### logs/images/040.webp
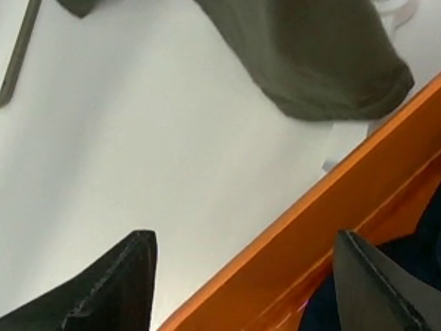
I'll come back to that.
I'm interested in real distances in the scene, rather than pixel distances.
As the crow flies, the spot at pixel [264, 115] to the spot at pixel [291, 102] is 0.05 meters.
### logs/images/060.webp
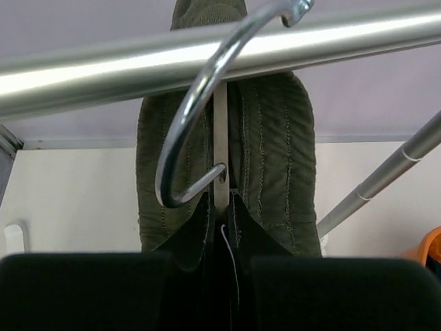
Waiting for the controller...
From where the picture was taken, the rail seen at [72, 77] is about 0.09 meters away.
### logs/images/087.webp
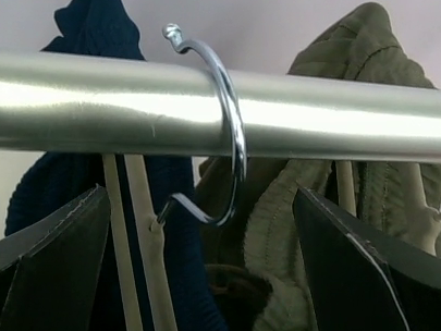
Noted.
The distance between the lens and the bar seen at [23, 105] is 0.08 meters.
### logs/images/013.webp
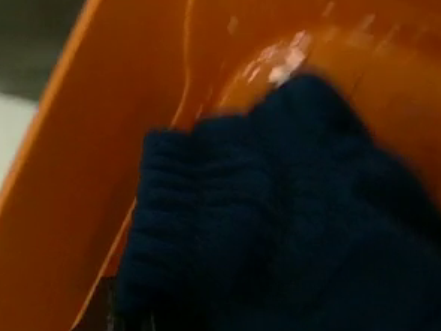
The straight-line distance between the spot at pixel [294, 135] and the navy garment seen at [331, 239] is 0.04 meters.
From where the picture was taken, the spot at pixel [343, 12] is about 0.32 meters away.
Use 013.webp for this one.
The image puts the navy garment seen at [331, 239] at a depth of 0.19 meters.
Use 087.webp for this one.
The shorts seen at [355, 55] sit 0.26 meters from the camera.
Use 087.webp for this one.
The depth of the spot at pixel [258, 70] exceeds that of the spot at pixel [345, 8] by 0.09 meters.
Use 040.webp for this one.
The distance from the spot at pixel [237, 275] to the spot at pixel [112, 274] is 0.20 meters.
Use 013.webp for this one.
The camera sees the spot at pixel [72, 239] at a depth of 0.29 meters.
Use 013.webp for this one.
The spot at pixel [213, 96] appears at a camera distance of 0.34 meters.
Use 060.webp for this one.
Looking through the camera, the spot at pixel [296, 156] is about 0.14 meters away.
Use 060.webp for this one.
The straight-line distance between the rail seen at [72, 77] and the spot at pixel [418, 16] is 0.13 meters.
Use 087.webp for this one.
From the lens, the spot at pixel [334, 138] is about 0.10 meters away.
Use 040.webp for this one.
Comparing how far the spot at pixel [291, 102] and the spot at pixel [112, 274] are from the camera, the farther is the spot at pixel [291, 102].
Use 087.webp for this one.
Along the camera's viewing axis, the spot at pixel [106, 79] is 0.08 meters out.
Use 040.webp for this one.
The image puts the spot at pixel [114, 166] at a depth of 0.53 meters.
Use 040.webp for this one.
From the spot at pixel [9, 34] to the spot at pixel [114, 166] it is 0.20 meters.
